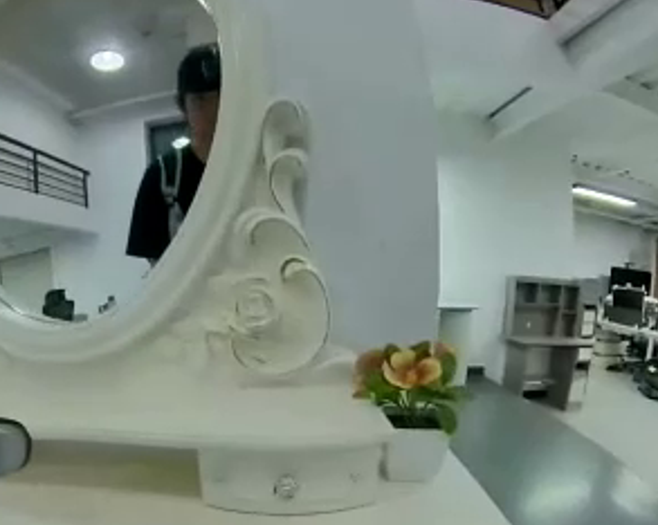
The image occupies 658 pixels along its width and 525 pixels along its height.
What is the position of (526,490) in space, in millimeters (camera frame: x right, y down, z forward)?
(1062, 1033, 1381)

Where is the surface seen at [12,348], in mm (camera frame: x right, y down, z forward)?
(-406, 80, 316)

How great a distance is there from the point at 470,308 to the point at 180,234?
10.272 ft

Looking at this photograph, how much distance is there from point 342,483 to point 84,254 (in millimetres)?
4291

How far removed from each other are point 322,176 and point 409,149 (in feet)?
0.384

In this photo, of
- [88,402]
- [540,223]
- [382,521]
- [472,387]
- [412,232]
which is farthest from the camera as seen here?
[540,223]

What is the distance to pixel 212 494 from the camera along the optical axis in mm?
249

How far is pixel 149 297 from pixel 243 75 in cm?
27.2

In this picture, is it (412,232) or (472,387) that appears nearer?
(412,232)

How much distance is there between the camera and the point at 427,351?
0.346m

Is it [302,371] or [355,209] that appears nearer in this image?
[302,371]

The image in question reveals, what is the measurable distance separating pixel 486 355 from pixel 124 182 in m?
4.336

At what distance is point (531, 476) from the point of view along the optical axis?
1506mm

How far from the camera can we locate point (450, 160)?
11.401ft

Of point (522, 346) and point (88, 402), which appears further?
point (522, 346)

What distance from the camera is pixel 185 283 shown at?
353mm

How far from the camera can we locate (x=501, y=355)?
3429mm

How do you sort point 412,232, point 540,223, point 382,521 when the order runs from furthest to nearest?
point 540,223, point 412,232, point 382,521

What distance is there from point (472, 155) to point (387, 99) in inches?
136.67

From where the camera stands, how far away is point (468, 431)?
2054 millimetres

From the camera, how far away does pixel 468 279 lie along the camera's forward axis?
3.411 meters

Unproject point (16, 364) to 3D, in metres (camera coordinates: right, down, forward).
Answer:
(-0.414, 0.105, 0.324)

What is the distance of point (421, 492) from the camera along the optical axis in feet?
0.963
